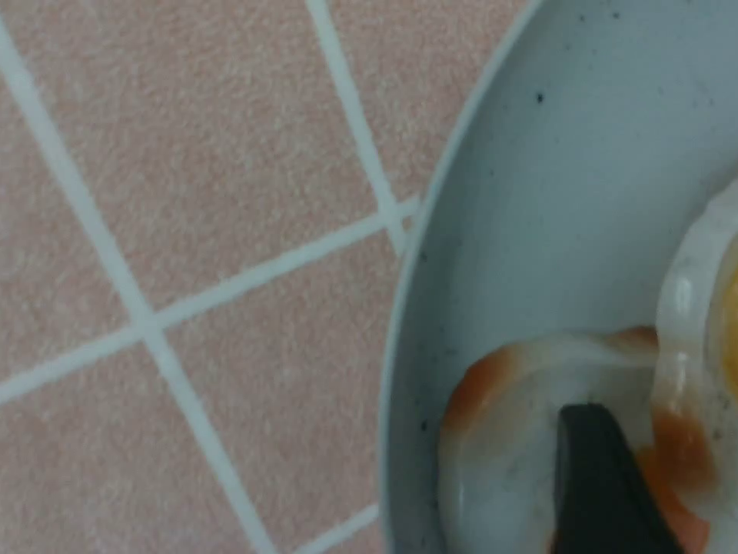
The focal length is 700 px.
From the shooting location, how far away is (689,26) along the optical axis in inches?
4.66

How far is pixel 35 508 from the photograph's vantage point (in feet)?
0.342

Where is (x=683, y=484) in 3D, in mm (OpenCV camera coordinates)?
(58, 39, 126)

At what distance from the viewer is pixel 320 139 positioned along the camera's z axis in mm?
108

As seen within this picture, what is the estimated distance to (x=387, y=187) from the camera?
0.373ft

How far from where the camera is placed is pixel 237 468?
11.4 cm

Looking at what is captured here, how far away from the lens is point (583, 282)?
120 mm

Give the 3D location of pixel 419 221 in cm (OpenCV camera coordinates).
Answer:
(0.8, -0.9, 11.2)

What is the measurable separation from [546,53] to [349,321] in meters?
0.053

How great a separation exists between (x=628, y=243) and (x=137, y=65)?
8.4 centimetres

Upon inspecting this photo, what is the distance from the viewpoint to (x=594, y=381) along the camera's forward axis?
0.119 meters

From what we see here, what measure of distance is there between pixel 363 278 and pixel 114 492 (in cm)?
5.0

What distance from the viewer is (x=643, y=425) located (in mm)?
123

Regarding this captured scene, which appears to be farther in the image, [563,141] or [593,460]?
[563,141]

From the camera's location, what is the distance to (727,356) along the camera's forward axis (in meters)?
0.125

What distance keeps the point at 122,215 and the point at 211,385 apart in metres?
0.029

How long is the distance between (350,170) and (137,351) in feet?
0.138

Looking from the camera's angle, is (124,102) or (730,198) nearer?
(124,102)

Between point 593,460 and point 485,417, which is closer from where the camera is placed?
point 593,460

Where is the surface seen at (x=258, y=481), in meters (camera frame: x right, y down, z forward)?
(-0.018, 0.034, 0.116)

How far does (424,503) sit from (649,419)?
0.045m
